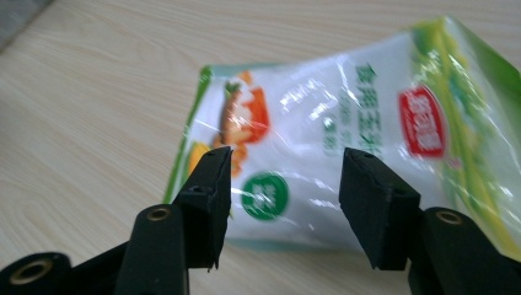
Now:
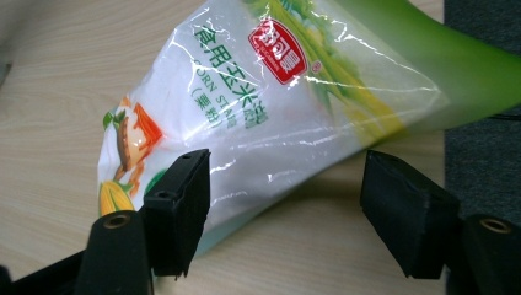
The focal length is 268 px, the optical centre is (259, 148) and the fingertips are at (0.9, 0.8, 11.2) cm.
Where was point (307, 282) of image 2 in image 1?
out of view
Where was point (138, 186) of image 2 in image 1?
[239, 171]
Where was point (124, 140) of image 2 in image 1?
[228, 111]
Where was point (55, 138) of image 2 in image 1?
[118, 74]
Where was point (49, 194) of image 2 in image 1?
[102, 129]
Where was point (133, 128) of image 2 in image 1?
[242, 105]
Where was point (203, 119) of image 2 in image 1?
[319, 140]
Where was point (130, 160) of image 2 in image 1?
[229, 134]
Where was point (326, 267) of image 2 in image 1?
out of view
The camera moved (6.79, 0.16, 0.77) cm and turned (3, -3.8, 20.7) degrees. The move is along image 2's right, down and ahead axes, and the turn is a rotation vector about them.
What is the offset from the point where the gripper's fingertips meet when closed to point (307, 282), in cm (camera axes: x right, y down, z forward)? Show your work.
In image 1: out of view, so can't triangulate
Depth by eye ≈ 12.6 cm
Right of the camera = (x − centre x) × depth ÷ focal length = (307 − 259) × 12.6 ÷ 268 = 2.3 cm
Down from the camera = (y − centre y) × depth ÷ focal length = (282 − 148) × 12.6 ÷ 268 = 6.3 cm
Offset = (right, down, depth) − fingertips = (2.3, 6.3, 12.6) − (0.9, 0.8, 11.2) = (1.4, 5.5, 1.4) cm
Would the fingertips close on that exact spot? no
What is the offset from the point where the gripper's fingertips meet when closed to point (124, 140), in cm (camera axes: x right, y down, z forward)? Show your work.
In image 1: (228, 111)
Lens distortion: small
Corrected for the turn = (228, 111) rotated by (-3, 3.8, -20.7) degrees = (237, 135)
Disparity in x = 237 − 124 = 113 px
Pixels from centre = 237 − 259 = -22 px
Depth = (focal length × move right − pixels from centre × move ahead) ÷ disparity = (268 × 6.79 − (-22) × 0.77) ÷ 113 = (1819.72 − (-16.94)) ÷ 113 = 1836.66 ÷ 113 = 16.3 cm
Right of the camera = (x − centre x) × depth ÷ focal length = (124 − 259) × 16.3 ÷ 268 = -8.2 cm
Down from the camera = (y − centre y) × depth ÷ focal length = (140 − 148) × 16.3 ÷ 268 = -0.5 cm
Offset = (right, down, depth) − fingertips = (-8.2, -0.5, 16.3) − (0.9, 0.8, 11.2) = (-9.1, -1.3, 5.1) cm
Would the fingertips close on that exact spot? no
